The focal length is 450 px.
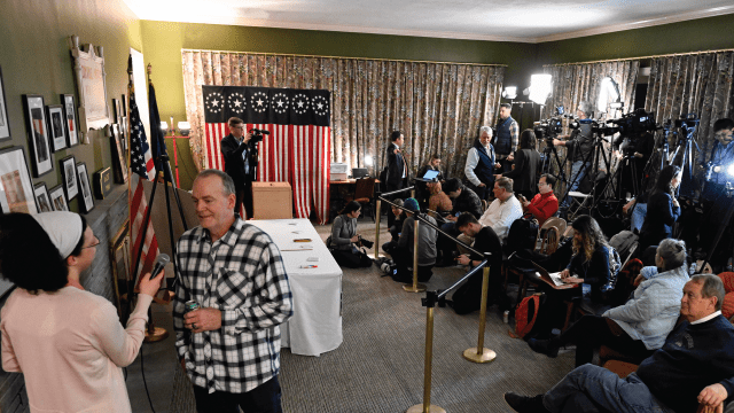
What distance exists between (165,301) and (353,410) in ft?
4.40

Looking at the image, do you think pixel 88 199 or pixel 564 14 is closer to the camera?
pixel 88 199

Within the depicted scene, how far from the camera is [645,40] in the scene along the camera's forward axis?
20.8ft

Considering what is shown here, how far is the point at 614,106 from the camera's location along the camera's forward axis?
618cm

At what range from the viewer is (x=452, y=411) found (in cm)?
276

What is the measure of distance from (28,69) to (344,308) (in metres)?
2.92

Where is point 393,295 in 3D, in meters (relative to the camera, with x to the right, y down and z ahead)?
(0.27, 0.89, 4.50)

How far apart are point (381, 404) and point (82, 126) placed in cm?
278

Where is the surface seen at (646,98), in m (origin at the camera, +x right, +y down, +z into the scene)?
(3.93, -1.53, 6.36)

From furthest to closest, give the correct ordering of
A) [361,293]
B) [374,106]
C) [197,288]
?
[374,106], [361,293], [197,288]

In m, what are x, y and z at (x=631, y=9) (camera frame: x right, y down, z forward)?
(3.25, -2.42, 5.54)

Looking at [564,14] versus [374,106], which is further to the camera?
[374,106]

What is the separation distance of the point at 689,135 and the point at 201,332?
18.2 feet

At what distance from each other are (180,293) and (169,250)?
2.17 metres

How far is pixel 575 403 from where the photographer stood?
7.49ft

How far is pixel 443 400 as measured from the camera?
286cm

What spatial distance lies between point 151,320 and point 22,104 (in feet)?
6.65

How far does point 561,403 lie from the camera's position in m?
2.39

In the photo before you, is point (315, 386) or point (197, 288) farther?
point (315, 386)

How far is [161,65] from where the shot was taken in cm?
674

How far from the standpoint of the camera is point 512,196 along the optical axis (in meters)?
4.73

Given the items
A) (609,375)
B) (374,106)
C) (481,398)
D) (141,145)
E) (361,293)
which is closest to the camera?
(609,375)

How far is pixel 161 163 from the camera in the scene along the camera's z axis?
11.1ft
